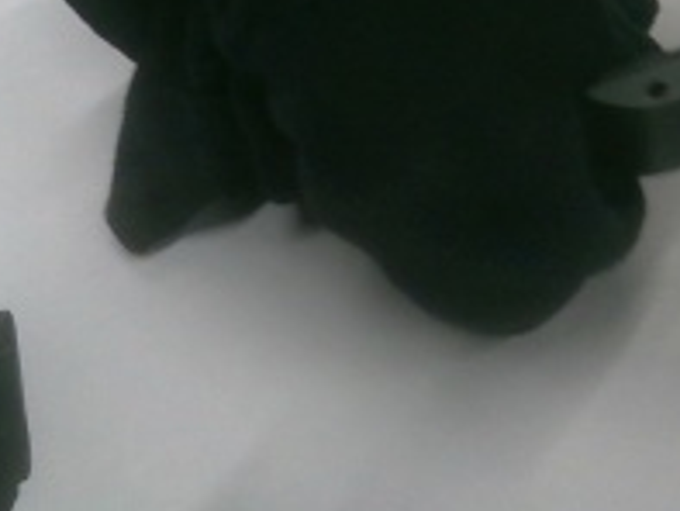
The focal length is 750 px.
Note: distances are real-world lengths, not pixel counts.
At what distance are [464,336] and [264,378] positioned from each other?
43 mm

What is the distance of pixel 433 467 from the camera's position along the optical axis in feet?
0.461

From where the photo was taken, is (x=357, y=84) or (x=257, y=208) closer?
(x=357, y=84)

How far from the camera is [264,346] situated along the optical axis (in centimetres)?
15.7

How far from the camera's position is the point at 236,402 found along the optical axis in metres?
0.148

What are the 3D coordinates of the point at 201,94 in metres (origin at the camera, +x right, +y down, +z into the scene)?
(-0.029, -0.033, 0.156)

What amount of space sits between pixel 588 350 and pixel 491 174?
0.044m

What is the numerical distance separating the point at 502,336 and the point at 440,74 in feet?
0.185

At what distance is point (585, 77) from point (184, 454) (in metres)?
0.103

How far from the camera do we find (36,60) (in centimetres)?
21.7

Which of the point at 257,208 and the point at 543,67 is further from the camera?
the point at 257,208

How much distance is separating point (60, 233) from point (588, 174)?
0.118m

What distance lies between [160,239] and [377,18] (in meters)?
0.074

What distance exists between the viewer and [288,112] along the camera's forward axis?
14.7 cm

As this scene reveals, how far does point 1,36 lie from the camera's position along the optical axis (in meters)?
0.225

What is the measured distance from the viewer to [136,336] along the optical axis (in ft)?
0.516

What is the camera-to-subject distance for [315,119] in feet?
0.475

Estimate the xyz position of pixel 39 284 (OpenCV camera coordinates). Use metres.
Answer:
(-0.068, 0.007, 0.166)

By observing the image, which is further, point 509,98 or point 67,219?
point 67,219

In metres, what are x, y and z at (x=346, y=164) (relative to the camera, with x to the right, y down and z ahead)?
(0.001, -0.018, 0.148)

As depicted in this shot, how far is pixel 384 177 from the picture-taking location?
0.485 feet
